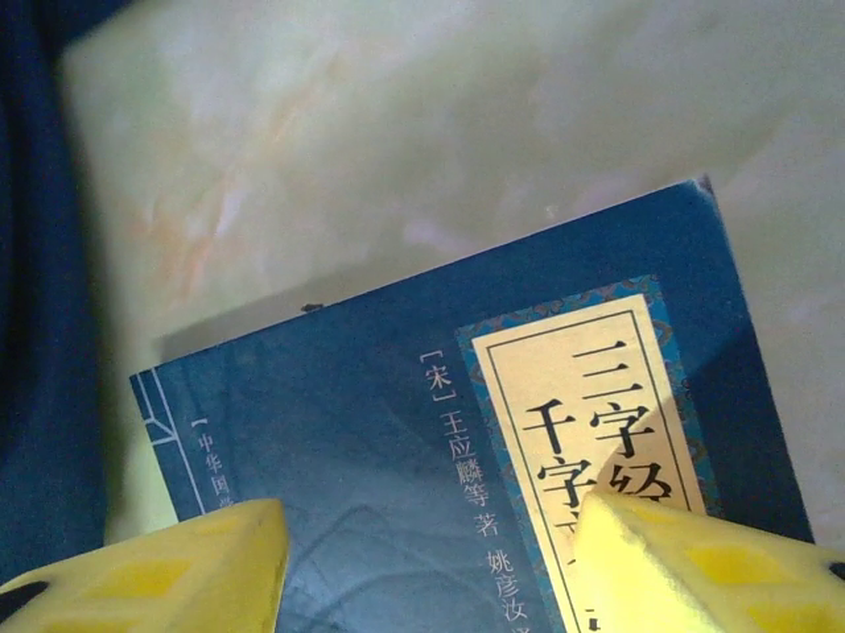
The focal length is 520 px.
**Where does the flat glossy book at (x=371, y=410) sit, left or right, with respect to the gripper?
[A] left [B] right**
A

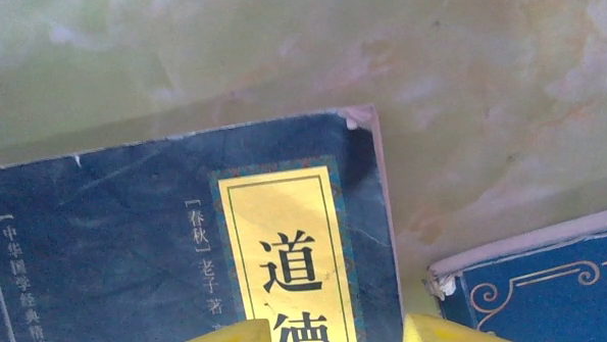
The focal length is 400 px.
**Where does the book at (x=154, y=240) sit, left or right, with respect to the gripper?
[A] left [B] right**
A

